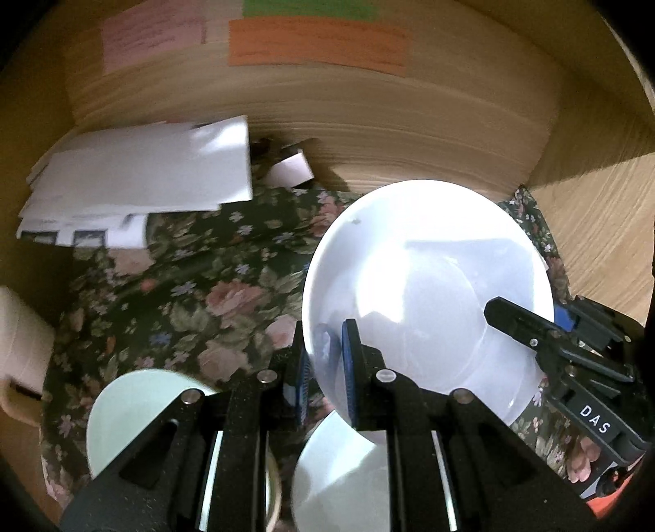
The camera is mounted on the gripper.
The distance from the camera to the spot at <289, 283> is 26.9 centimeters.
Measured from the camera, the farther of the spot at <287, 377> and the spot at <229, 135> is the spot at <229, 135>.
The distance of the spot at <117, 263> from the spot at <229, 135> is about 17.8 centimeters.
